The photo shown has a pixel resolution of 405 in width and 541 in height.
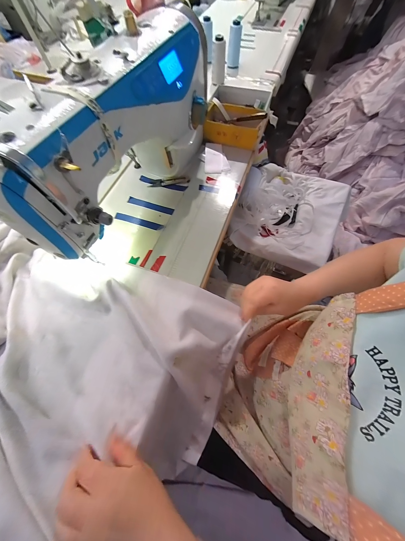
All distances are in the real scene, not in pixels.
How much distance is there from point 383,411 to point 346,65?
1.972 metres

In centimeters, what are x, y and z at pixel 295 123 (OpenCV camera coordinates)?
(87.9, -138.7, 179.5)

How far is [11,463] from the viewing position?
0.802 ft

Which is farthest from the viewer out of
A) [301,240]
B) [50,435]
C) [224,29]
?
[224,29]

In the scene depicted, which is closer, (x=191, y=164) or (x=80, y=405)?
(x=80, y=405)

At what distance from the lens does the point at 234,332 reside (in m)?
0.336

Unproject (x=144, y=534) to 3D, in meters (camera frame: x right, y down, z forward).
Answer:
(-0.060, 0.272, 0.195)

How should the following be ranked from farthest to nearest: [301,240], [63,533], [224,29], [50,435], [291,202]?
[224,29] > [291,202] > [301,240] > [50,435] > [63,533]

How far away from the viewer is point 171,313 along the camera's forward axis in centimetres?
33.0

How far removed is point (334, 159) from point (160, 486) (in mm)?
1471

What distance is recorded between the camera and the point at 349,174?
1.035 m

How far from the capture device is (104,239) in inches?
16.19

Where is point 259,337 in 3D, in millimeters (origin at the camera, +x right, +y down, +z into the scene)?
(135, 159, 448)

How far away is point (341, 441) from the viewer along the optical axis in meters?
0.179

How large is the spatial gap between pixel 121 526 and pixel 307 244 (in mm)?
706

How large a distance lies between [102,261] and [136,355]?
19.9 cm

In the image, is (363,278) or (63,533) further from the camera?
(363,278)

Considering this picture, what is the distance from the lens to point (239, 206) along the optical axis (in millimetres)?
709

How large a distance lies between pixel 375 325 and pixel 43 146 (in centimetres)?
41.6

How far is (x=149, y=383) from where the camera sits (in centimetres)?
29.2

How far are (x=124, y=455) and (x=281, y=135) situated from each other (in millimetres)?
2119

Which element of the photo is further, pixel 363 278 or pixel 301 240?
pixel 301 240

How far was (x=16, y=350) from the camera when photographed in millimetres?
307
